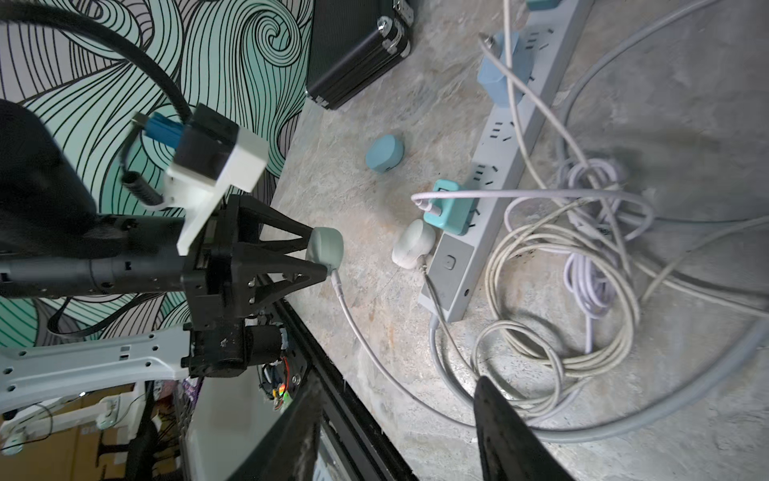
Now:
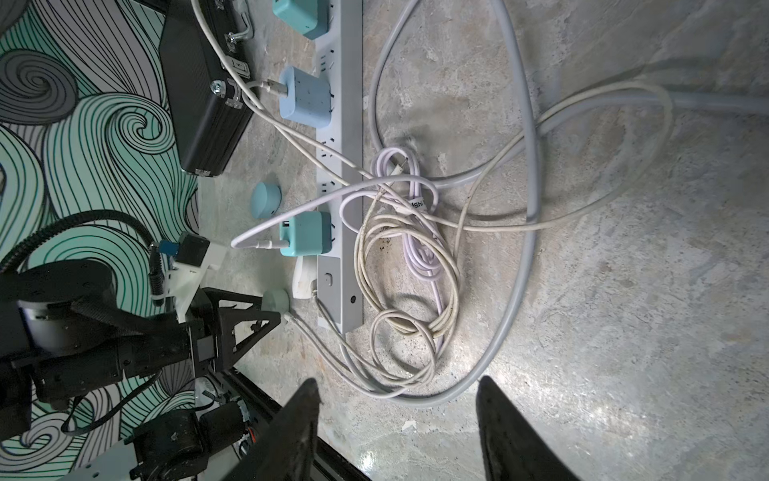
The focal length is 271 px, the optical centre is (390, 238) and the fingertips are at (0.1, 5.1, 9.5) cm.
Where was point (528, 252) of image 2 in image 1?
[753, 343]
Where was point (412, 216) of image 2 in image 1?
[598, 243]
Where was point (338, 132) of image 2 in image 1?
[524, 119]
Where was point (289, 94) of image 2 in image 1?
[501, 61]
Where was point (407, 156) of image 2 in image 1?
[615, 178]
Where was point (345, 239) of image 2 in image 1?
[487, 232]
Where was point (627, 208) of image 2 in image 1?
out of view
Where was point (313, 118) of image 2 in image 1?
[505, 94]
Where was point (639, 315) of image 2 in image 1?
out of view
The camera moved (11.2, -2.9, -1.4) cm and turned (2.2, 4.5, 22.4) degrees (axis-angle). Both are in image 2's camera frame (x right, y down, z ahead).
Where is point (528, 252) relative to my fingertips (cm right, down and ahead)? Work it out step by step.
In image 1: (753, 343)
Lens distortion: small
Corrected for the turn = (753, 343) rotated by (-2.2, -4.5, -22.4) degrees = (714, 214)
Disparity in x = 714 − 528 = 186 px
Pixels from centre = 714 − 390 = 324 px
Depth = (focal length × move right − pixels from centre × move ahead) / disparity = (271 × 11.2 − 324 × (-1.4)) / 186 = (3035.2 − (-453.6)) / 186 = 3488.8 / 186 = 18.8 cm
Right of the camera = (x − centre x) × depth / focal length = (528 − 390) × 18.8 / 271 = 9.6 cm
Down from the camera = (y − centre y) × depth / focal length = (252 − 238) × 18.8 / 271 = 1.0 cm
From the fingertips = (right, down, depth) − fingertips = (9.6, 1.0, 18.8) − (0.1, 5.1, 9.5) = (9.5, -4.1, 9.3) cm
Between the fingers? no
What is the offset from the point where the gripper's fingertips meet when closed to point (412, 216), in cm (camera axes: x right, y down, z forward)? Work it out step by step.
In image 1: (598, 243)
Lens distortion: small
Corrected for the turn = (598, 243) rotated by (-2.2, -4.5, -22.4) degrees = (555, 181)
Disparity in x = 555 − 412 = 143 px
Pixels from centre = 555 − 390 = 165 px
Depth = (focal length × move right − pixels from centre × move ahead) / disparity = (271 × 11.2 − 165 × (-1.4)) / 143 = (3035.2 − (-231)) / 143 = 3266.2 / 143 = 22.8 cm
Right of the camera ≈ 1.8 cm
Down from the camera ≈ -1.7 cm
From the fingertips = (right, down, depth) − fingertips = (1.8, -1.7, 22.8) − (0.1, 5.1, 9.5) = (1.7, -6.8, 13.3) cm
Between the fingers? no
